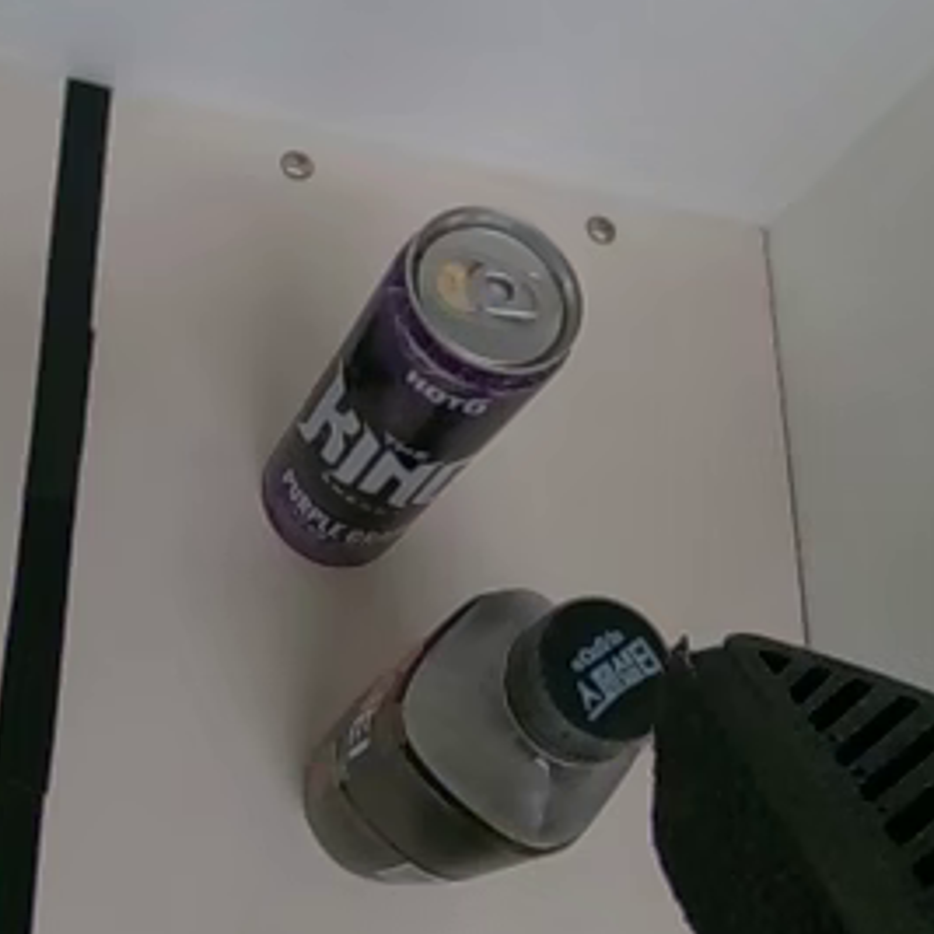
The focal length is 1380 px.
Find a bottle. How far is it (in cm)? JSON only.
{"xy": [446, 771], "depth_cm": 37.3}
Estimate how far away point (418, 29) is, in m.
0.531
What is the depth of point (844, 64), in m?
0.541
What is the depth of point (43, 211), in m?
0.536
